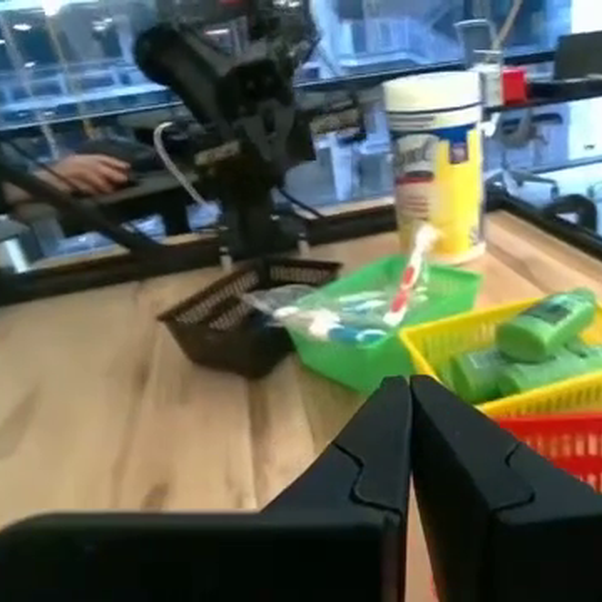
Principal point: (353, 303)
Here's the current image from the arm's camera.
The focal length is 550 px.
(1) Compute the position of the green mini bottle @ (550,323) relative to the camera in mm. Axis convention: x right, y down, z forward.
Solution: (118, 12, 344)
